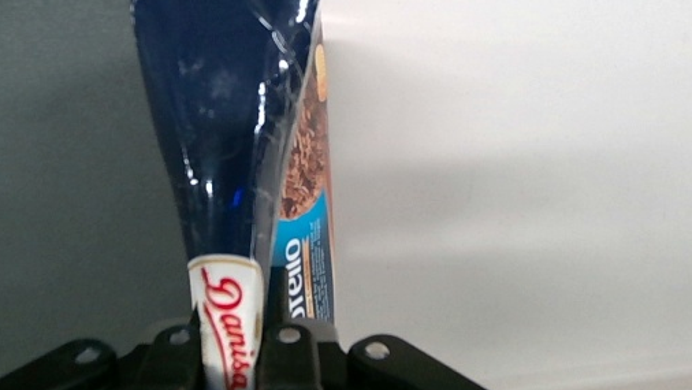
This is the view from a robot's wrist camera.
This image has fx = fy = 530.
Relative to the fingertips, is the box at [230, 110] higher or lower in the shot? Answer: Higher.
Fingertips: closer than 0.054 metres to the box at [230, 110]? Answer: No.
